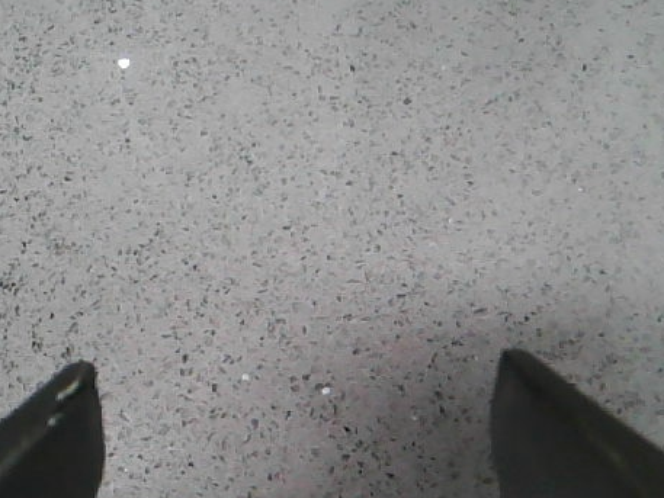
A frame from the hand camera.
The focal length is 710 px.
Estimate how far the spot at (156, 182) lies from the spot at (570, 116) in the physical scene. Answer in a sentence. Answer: Going straight from the spot at (570, 116) to the spot at (156, 182) covers 16.6 centimeters.
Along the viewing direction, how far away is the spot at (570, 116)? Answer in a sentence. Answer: The spot at (570, 116) is at a depth of 29.0 centimeters.
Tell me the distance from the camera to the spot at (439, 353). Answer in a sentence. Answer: Relative to the camera, the spot at (439, 353) sits at a depth of 25.6 centimeters.
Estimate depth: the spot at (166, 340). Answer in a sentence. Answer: The camera is separated from the spot at (166, 340) by 25.5 centimeters.
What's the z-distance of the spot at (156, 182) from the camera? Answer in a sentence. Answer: In this image, the depth of the spot at (156, 182) is roughly 27.5 centimeters.
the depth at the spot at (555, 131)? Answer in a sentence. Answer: Along the camera's viewing axis, the spot at (555, 131) is 28.7 centimeters out.
